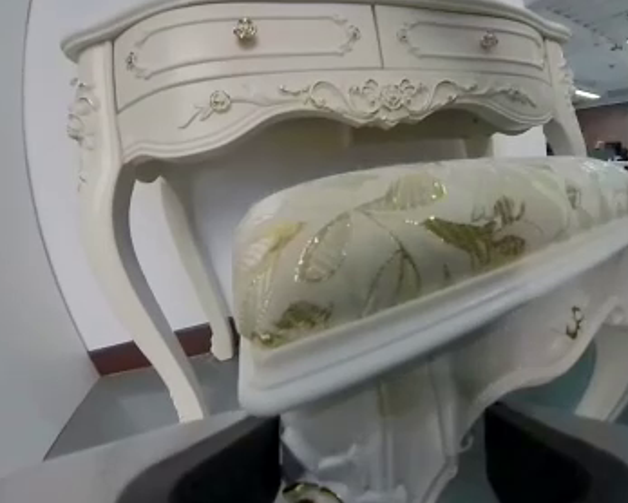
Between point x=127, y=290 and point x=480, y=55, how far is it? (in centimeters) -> About 71 cm
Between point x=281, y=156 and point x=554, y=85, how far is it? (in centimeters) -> About 68 cm
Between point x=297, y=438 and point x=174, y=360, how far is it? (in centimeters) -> About 47 cm
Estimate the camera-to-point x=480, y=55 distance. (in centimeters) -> About 38 cm
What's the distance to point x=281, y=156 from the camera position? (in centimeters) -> About 74 cm
